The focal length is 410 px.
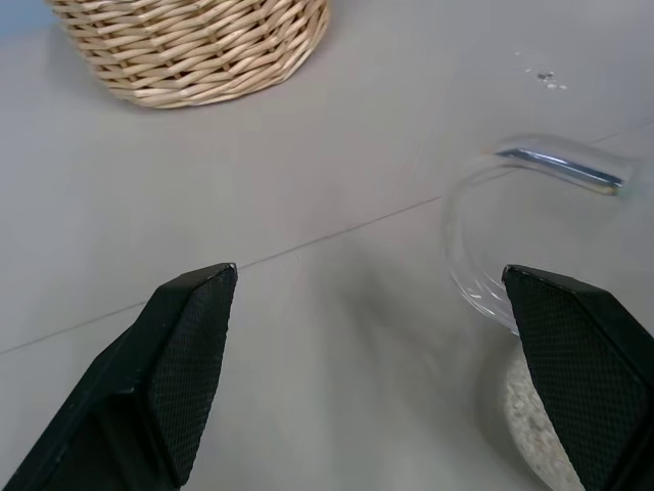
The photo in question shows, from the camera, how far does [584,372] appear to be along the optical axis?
70 mm

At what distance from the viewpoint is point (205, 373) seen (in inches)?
3.07

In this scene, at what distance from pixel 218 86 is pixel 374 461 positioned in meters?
0.239

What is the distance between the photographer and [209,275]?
86 millimetres

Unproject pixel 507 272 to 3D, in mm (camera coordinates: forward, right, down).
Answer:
(103, 46, 6)

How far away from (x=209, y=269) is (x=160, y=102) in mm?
228

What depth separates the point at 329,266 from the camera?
18.9 cm

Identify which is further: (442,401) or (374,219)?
(374,219)

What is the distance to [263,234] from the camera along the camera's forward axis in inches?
8.06

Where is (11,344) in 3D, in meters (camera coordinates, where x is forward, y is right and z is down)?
(0.188, -0.149, 0.046)

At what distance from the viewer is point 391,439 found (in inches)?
5.69

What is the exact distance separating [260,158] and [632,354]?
0.208 meters

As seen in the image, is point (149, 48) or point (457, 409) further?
point (149, 48)

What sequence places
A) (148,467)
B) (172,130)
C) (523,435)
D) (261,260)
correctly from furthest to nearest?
(172,130) → (261,260) → (523,435) → (148,467)

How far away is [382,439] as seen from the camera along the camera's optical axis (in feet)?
0.475

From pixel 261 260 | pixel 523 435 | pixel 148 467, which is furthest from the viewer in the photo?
pixel 261 260

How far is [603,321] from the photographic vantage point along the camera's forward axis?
6.8cm

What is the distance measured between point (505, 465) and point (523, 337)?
68mm

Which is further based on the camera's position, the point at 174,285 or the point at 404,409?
the point at 404,409

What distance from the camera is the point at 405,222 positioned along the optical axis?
7.78 inches

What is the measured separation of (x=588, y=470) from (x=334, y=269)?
12.9cm

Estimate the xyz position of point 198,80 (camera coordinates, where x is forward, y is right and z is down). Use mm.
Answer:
(260, -83, -109)

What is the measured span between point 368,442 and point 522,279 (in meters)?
0.086
